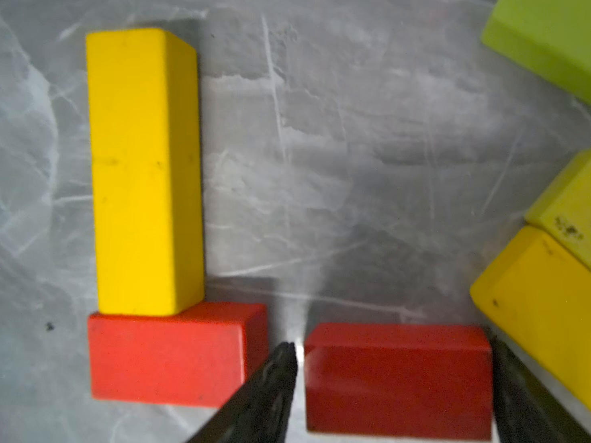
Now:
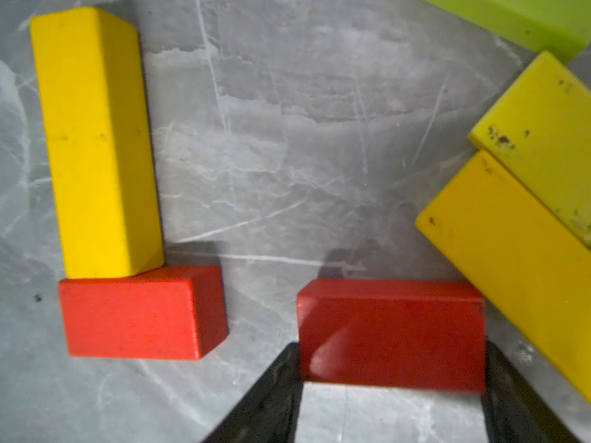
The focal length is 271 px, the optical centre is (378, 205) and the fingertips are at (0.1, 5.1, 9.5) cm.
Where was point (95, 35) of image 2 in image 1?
[160, 60]
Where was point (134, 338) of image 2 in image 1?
[171, 382]
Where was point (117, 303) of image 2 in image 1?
[157, 343]
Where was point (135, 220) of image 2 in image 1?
[183, 253]
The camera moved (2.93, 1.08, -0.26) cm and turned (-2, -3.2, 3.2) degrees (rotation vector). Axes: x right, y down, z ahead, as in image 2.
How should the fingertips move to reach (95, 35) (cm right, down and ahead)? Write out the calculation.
In image 1: (160, 60)
Lens distortion: small
Without the rotation = (160, 60) rotated by (2, 3.2, -3.2) degrees = (173, 66)
Shift in x = 173 - 95 = 78 px
Pixels from centre = 173 - 378 = -205 px
Depth = (focal length × move right - pixels from centre × move ahead) / shift = (271 × 2.93 - (-205) × (-0.26)) / 78 = (794.03 - 53.3) / 78 = 740.73 / 78 = 9.5 cm
Right of the camera ≈ -10.0 cm
Down from the camera ≈ -5.5 cm
From the fingertips = (right, down, depth) - fingertips = (-10.0, -5.5, 9.5) - (0.1, 5.1, 9.5) = (-10.1, -10.6, 0.0) cm
Between the fingers? no
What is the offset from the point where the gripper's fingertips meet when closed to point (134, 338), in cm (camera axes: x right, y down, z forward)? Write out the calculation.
In image 1: (171, 382)
Lens distortion: small
Without the rotation = (171, 382) rotated by (2, 3.2, -3.2) degrees = (207, 373)
Shift in x = 207 - 134 = 73 px
Pixels from centre = 207 - 378 = -171 px
Depth = (focal length × move right - pixels from centre × move ahead) / shift = (271 × 2.93 - (-171) × (-0.26)) / 73 = (794.03 - 44.46) / 73 = 749.57 / 73 = 10.3 cm
Right of the camera ≈ -9.3 cm
Down from the camera ≈ 4.7 cm
From the fingertips = (right, down, depth) - fingertips = (-9.3, 4.7, 10.3) - (0.1, 5.1, 9.5) = (-9.4, -0.4, 0.8) cm
Between the fingers? no
